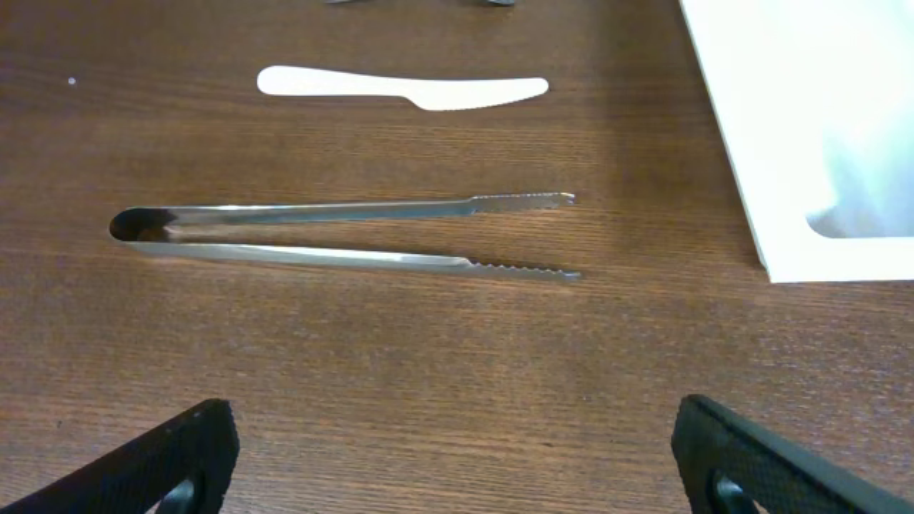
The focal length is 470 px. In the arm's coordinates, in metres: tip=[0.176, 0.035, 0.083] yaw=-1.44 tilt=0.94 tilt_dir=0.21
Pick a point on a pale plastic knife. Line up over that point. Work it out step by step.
Pale plastic knife: at (283, 80)
Spot straight below the gripper: (480, 457)
Error right in the image ≈ -0.120 m
Error up in the image ≈ 0.214 m
Image right, in the arm's axes = (cos(yaw), sin(yaw)) = (cos(-1.44), sin(-1.44)) = (0.130, -0.991)
Image up, in the arm's axes = (-sin(yaw), cos(yaw)) = (0.991, 0.130)
Move = error right · image right + error up · image up = -0.120 · (0.130, -0.991) + 0.214 · (0.991, 0.130) = (0.196, 0.147) m
Goal = tip + move = (0.176, 0.035) + (0.196, 0.147) = (0.372, 0.182) m
Distance to move = √(0.196² + 0.147²) = 0.245 m
Lined up to begin with (within 0.02 m)? 0.245 ≥ 0.02, so no
